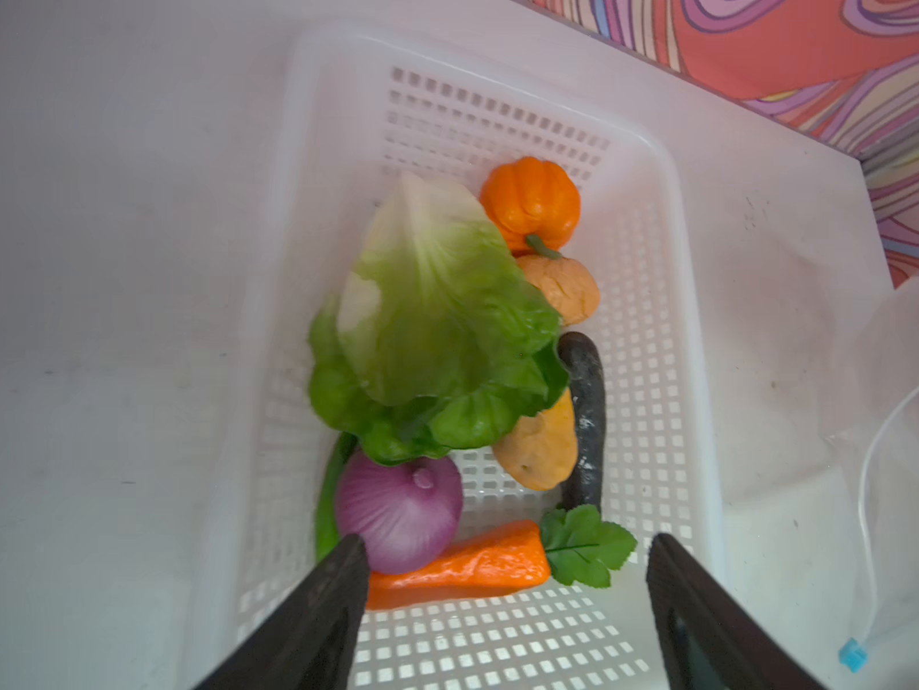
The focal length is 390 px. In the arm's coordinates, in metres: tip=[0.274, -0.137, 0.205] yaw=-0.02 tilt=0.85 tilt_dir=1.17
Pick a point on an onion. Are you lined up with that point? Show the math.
Onion: at (398, 506)
Where the gripper would land if it went straight down: (409, 511)
Error right in the image: about -0.006 m
Error up in the image: about 0.002 m
Image right, in the arm's axes = (cos(yaw), sin(yaw)) = (cos(-0.02), sin(-0.02)) = (1.000, -0.020)
Image up, in the arm's axes = (-sin(yaw), cos(yaw)) = (0.020, 1.000)
Move = error right * image right + error up * image up = -0.006 * (1.000, -0.020) + 0.002 * (0.020, 1.000) = (-0.006, 0.002) m
Goal = tip + move = (0.274, -0.137) + (-0.006, 0.002) = (0.268, -0.135) m
Length of the move = sqrt((-0.006)^2 + 0.002^2) = 0.006 m
Lined up (within 0.02 m)? 0.006 < 0.02, so yes
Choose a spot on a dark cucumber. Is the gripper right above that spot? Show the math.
Dark cucumber: at (582, 490)
Where the gripper would land if it went straight down: (409, 511)
Error right in the image: about 0.131 m
Error up in the image: about 0.005 m
Image right, in the arm's axes = (cos(yaw), sin(yaw)) = (cos(-0.02), sin(-0.02)) = (1.000, -0.020)
Image up, in the arm's axes = (-sin(yaw), cos(yaw)) = (0.020, 1.000)
Move = error right * image right + error up * image up = 0.131 * (1.000, -0.020) + 0.005 * (0.020, 1.000) = (0.131, 0.002) m
Goal = tip + move = (0.274, -0.137) + (0.131, 0.002) = (0.405, -0.135) m
Length of the move = sqrt(0.131^2 + 0.002^2) = 0.131 m
Lined up (within 0.02 m)? 0.131 >= 0.02, so no
